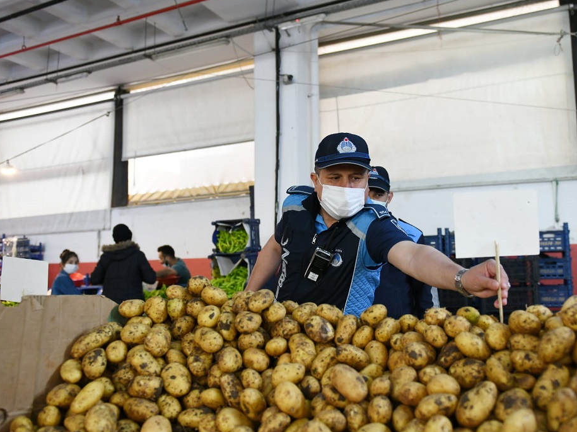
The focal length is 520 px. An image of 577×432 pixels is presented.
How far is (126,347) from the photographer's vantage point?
1.92 m

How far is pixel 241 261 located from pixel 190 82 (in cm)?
434

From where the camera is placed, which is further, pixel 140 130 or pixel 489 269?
pixel 140 130

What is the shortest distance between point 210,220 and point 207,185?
2.36 feet

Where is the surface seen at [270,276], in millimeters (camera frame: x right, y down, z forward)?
(-103, 346, 2999)

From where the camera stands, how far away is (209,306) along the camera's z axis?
1.96 meters

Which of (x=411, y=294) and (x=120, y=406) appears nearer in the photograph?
(x=120, y=406)

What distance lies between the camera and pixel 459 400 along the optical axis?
53.8 inches

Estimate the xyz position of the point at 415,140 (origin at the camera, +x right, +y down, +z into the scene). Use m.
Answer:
(1.94, -1.15, 7.86)

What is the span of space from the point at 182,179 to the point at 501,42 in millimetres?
6249

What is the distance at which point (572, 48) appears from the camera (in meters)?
6.97

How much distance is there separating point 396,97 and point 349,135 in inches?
236

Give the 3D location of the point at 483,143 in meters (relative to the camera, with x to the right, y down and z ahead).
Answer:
(2.81, -1.05, 7.40)

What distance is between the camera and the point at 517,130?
7196 mm

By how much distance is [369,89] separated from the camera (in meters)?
8.26

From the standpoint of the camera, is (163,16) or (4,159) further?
(4,159)

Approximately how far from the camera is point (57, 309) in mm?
1946

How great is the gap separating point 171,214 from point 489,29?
21.5 feet

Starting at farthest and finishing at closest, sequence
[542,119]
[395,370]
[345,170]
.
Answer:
[542,119], [345,170], [395,370]

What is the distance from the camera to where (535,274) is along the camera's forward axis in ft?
18.9

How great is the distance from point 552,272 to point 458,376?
5.12 metres

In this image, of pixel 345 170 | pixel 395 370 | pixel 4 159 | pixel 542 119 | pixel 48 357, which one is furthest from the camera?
pixel 4 159

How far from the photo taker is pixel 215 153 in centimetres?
1008
